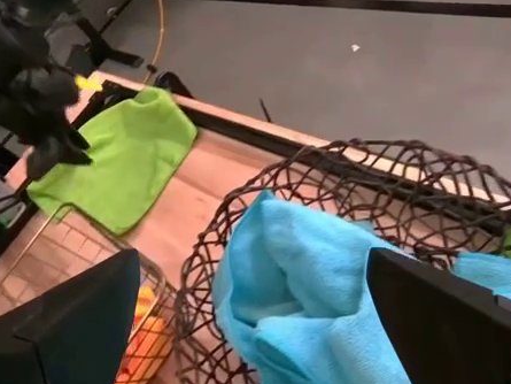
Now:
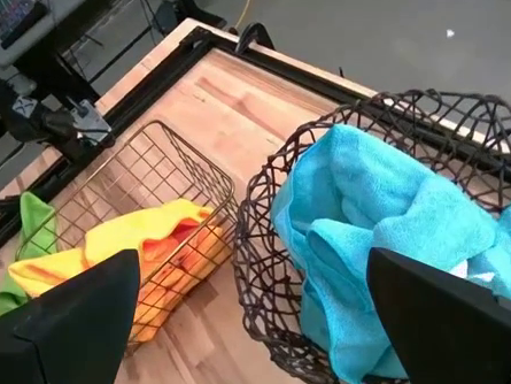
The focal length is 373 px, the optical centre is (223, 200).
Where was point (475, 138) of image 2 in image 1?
[409, 177]
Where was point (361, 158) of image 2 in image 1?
[297, 236]
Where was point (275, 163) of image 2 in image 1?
[207, 239]
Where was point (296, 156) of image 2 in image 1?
[230, 226]
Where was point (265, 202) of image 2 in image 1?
[205, 285]
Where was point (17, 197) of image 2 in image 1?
out of view
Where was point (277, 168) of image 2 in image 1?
[211, 242]
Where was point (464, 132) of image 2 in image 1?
[398, 172]
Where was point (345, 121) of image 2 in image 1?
[273, 181]
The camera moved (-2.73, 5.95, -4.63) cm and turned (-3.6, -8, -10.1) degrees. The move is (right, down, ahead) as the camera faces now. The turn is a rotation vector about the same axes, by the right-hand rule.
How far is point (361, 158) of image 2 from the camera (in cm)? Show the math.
Match in image 1: (297, 236)
Lens distortion: small
Corrected for the turn = (297, 236) rotated by (3.6, 8, 10.1) degrees = (346, 231)
Disparity in y = 231 - 158 = 73 px
Pixels from centre = 231 - 200 = 31 px
Depth = (focal length * move down - pixels from centre * move ahead) / disparity = (373 * 5.95 - 31 * (-4.63)) / 73 = (2219.35 - (-143.53)) / 73 = 2362.88 / 73 = 32.4 cm
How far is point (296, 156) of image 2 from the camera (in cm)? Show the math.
Match in image 1: (230, 226)
Lens distortion: small
Corrected for the turn = (230, 226) rotated by (3.6, 8, 10.1) degrees = (280, 208)
Disparity in y = 208 - 156 = 52 px
Pixels from centre = 208 - 200 = 8 px
Depth = (focal length * move down - pixels from centre * move ahead) / disparity = (373 * 5.95 - 8 * (-4.63)) / 52 = (2219.35 - (-37.04)) / 52 = 2256.39 / 52 = 43.4 cm
